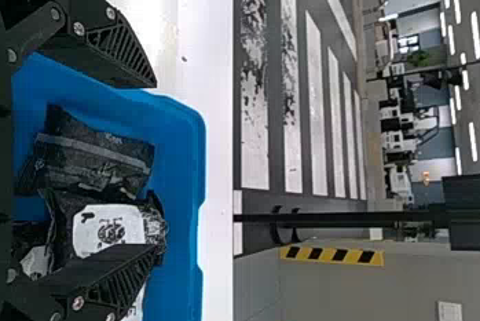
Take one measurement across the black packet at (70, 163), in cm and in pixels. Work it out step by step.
Physical span ~ 11.5 cm
Endpoints: (33, 148), (139, 192)
Apparent span = sqrt((139 - 33)**2 + (192 - 148)**2) = 115 px
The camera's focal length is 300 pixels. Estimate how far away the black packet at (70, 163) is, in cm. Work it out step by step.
Depth = focal length * physical span / apparent span = 300 * 11.5 / 115 = 30.0 cm
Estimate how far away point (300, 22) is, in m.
3.43
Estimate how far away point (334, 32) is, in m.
4.95
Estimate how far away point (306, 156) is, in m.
3.20
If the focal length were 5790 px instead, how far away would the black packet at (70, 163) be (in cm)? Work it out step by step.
Depth = focal length * physical span / apparent span = 5790 * 11.5 / 115 = 579.0 cm
